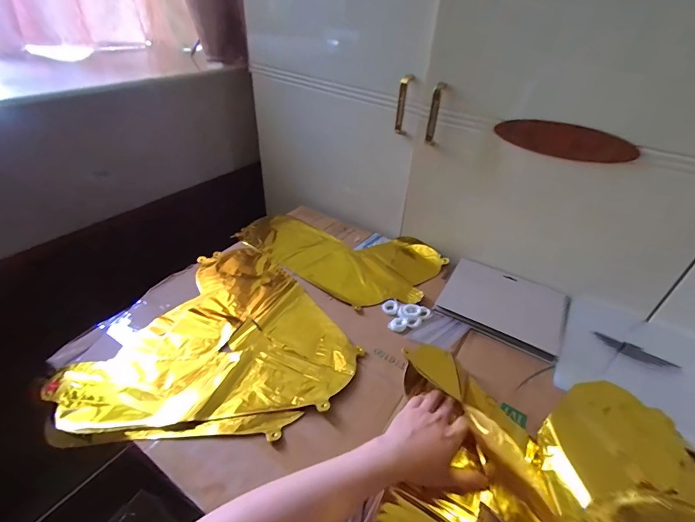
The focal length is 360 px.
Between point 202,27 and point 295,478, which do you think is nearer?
point 295,478

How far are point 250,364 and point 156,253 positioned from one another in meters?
0.751

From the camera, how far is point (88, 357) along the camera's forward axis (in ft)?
1.767

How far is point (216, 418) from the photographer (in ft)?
1.469

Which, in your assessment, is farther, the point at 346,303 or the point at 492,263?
the point at 492,263

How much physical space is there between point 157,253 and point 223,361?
2.401 ft

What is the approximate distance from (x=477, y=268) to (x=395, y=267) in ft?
0.524

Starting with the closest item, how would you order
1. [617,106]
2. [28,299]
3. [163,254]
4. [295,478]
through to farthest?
[295,478]
[617,106]
[28,299]
[163,254]

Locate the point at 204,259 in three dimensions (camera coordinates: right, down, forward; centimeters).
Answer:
(-28.1, -0.3, 70.0)

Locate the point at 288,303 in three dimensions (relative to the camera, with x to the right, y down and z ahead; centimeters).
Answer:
(-10.0, 7.2, 60.6)

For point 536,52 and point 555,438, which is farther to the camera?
point 536,52

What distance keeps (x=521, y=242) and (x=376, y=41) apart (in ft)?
4.955

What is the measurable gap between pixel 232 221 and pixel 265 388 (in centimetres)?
92.1

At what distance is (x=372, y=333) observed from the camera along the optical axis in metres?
0.568

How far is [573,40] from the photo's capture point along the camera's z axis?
61.7 cm

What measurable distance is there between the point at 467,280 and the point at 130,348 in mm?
568

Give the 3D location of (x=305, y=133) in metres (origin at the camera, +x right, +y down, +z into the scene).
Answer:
(-0.130, -0.397, 1.114)

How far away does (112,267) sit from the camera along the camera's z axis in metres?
0.998

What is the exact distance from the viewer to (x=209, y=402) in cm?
47.2

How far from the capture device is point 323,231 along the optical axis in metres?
0.806

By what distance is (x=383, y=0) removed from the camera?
164.7 cm

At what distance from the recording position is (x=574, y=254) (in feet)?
2.102

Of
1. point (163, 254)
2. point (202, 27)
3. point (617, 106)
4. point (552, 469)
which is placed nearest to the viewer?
point (552, 469)
